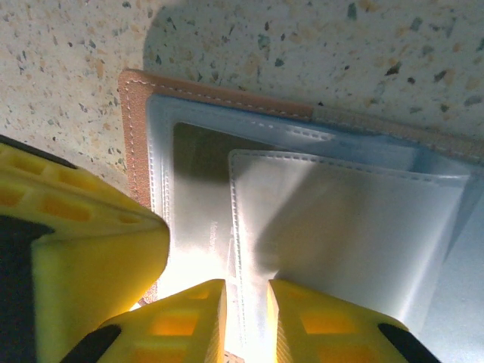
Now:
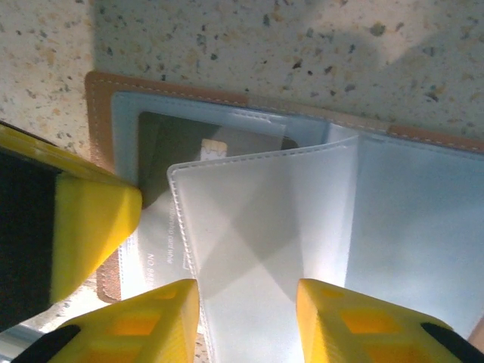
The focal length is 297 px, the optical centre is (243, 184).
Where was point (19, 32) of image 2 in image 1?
[70, 44]
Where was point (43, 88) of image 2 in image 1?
[94, 102]
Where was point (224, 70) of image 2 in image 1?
[291, 79]
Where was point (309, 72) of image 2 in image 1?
[410, 80]
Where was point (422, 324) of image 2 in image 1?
on the gripper
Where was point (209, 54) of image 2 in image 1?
[274, 59]
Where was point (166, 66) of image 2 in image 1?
[221, 76]
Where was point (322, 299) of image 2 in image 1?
on the gripper
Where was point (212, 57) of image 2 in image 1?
[277, 63]
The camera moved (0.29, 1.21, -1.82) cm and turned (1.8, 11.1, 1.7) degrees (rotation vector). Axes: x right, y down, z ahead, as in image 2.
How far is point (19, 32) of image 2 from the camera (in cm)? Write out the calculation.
Same point in image 1: (70, 44)
Lens distortion: small
With the camera's turn undone = (70, 44) rotated by (-1.8, -11.1, -1.7) degrees = (-19, 42)
Shift in x = -19 - 19 = -38 px
Pixels from centre = -19 - 243 = -262 px
Depth = (focal length * move right - pixels from centre * move ahead) / shift = (297 * 0.29 - (-262) * (-1.82)) / (-38) = (86.13 - 476.84) / (-38) = -390.71 / (-38) = 10.3 cm
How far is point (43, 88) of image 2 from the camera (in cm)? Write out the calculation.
Same point in image 1: (94, 102)
Lens distortion: small
With the camera's turn undone = (94, 102) rotated by (-1.8, -11.1, -1.7) degrees = (12, 108)
Shift in x = 12 - 43 = -31 px
Pixels from centre = 12 - 243 = -231 px
Depth = (focal length * move right - pixels from centre * move ahead) / shift = (297 * 0.29 - (-231) * (-1.82)) / (-31) = (86.13 - 420.42) / (-31) = -334.29 / (-31) = 10.8 cm
